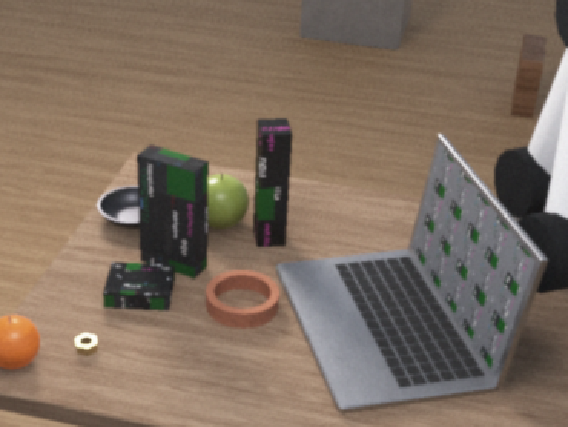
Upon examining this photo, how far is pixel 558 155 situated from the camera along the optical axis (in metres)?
1.269

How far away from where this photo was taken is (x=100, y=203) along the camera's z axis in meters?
1.526

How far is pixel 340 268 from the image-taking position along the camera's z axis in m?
1.436

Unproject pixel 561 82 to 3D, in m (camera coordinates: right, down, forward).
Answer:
(0.354, -0.167, 1.331)

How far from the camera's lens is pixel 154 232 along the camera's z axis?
1410 millimetres

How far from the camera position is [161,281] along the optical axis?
1365 millimetres

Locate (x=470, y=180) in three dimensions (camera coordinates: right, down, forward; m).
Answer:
(0.236, -0.041, 1.311)

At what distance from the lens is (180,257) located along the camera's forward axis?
4.623ft

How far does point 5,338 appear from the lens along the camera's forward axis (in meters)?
1.202

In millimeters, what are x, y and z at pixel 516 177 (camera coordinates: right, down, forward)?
(321, -49, 1431)

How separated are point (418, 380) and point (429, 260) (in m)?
0.229

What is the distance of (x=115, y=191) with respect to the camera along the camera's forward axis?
155.9 centimetres

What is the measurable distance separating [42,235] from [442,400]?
1795 millimetres

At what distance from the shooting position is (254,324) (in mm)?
1331

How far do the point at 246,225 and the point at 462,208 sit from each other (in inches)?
14.14
